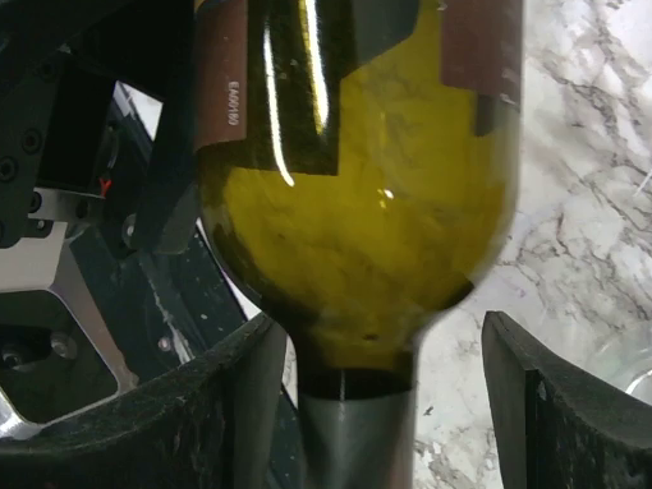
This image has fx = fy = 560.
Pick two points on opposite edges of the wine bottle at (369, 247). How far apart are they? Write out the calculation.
Physical span ≈ 5.8 cm
Opposite edges: (215, 247), (500, 247)
Apparent span = 500 - 215 = 285 px
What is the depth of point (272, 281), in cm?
10.7
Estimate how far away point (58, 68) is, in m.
0.134
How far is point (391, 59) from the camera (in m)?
0.097
